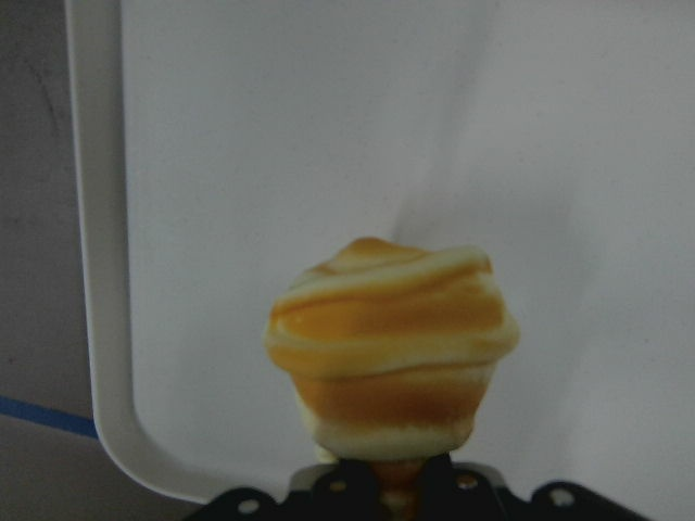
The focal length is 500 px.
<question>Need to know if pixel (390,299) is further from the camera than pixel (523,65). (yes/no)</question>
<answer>no</answer>
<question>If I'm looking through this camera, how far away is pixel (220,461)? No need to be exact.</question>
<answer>230 millimeters</answer>
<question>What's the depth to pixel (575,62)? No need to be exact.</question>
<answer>157 millimeters</answer>
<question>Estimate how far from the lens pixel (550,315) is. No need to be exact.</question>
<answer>189 millimeters</answer>
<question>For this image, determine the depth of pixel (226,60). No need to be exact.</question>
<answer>169 millimeters</answer>
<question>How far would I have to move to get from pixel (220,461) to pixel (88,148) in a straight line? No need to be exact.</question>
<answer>146 millimeters</answer>
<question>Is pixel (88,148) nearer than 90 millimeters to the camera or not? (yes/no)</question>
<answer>no</answer>
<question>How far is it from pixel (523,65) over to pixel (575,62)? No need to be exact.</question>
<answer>16 millimeters</answer>
